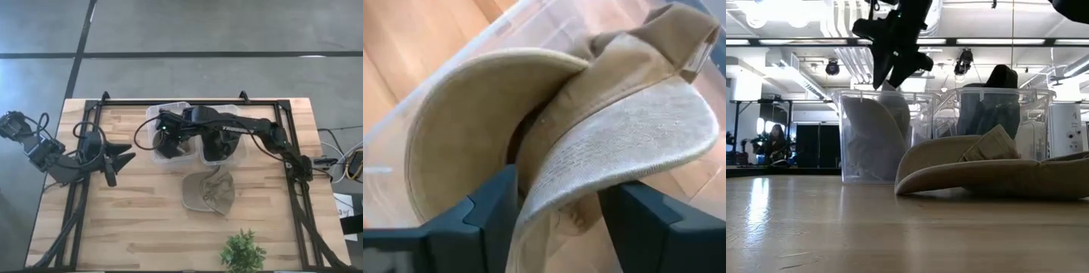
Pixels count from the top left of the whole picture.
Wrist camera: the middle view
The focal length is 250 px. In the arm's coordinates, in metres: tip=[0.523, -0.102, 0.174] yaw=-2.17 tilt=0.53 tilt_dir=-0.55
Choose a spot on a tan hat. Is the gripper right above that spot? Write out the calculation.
Tan hat: pixel (601, 129)
Spot straight below the gripper: (563, 178)
Offset right in the picture ~ 0.017 m
Offset up in the picture ~ 0.021 m
Picture right, in the arm's axes = (cos(yaw), sin(yaw)) = (cos(-2.17), sin(-2.17)) = (-0.564, -0.826)
Picture up, in the arm's axes = (-sin(yaw), cos(yaw)) = (0.826, -0.564)
Move = offset right * picture right + offset up * picture up = 0.017 * (-0.564, -0.826) + 0.021 * (0.826, -0.564) = (0.008, -0.026) m
Goal = tip + move = (0.523, -0.102) + (0.008, -0.026) = (0.531, -0.128) m
Distance to move = sqrt(0.008**2 + (-0.026)**2) = 0.027 m
Lined up (within 0.02 m)? 0.027 >= 0.02, so no
